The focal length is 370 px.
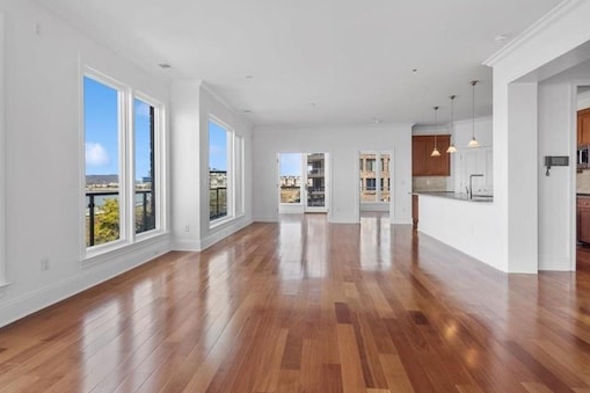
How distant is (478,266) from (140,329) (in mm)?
4321

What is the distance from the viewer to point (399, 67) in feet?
17.6

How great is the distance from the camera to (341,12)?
3516 millimetres

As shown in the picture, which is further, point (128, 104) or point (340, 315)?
point (128, 104)

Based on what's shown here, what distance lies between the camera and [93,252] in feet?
13.8

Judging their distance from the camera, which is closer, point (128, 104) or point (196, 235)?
point (128, 104)

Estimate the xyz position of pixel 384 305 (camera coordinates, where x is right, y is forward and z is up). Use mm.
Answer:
(828, 3490, -1013)

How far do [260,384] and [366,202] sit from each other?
1181 centimetres

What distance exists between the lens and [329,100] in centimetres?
741

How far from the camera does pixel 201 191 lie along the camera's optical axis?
20.1 feet

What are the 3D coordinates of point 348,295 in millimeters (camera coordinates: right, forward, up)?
(538, 3792, -1000)

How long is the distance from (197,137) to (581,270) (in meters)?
5.72

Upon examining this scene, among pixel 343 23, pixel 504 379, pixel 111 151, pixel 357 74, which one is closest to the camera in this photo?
pixel 504 379

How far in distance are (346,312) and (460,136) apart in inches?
341

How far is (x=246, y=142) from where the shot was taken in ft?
32.4

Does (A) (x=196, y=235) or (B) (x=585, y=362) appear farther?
(A) (x=196, y=235)

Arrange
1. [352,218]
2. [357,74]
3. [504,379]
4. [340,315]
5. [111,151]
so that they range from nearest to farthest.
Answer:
1. [504,379]
2. [340,315]
3. [111,151]
4. [357,74]
5. [352,218]

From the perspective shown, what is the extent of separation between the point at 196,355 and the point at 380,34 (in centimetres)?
367

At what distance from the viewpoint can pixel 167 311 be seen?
3262 millimetres

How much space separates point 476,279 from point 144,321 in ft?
12.0

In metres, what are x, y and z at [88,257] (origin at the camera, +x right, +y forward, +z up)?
(-2.28, 3.98, -0.68)

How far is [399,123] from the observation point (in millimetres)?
10305

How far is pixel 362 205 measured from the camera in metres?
13.5
